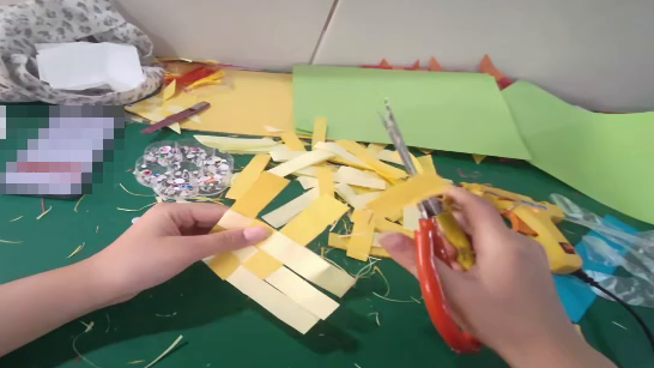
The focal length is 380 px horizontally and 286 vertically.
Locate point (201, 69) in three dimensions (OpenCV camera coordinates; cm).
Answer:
(-18.8, -22.9, 53.4)

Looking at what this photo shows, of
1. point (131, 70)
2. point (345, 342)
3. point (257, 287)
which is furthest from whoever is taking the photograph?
point (131, 70)

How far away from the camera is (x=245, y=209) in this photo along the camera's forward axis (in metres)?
0.249

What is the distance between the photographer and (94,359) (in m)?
0.215

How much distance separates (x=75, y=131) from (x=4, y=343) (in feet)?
0.918

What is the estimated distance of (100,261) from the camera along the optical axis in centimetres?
21.0

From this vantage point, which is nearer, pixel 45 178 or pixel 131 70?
pixel 45 178

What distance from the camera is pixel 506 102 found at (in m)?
0.615

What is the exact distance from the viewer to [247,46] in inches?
22.90

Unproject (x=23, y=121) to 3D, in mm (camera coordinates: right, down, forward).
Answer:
(-328, -90, 342)

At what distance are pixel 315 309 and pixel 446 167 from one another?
33.4 cm

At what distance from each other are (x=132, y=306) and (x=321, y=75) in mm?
491

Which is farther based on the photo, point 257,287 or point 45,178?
point 45,178

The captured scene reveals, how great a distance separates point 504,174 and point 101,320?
1.615 ft

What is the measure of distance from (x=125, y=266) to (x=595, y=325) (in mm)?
389

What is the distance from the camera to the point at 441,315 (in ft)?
0.726

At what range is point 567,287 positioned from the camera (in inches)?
15.93

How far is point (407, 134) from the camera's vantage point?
1.748ft

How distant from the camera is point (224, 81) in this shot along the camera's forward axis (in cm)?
52.6

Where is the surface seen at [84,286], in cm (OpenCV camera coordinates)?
(-14.0, 8.0, 19.5)

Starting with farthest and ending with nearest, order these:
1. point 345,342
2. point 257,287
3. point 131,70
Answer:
1. point 131,70
2. point 345,342
3. point 257,287

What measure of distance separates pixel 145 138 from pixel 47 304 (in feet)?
0.850
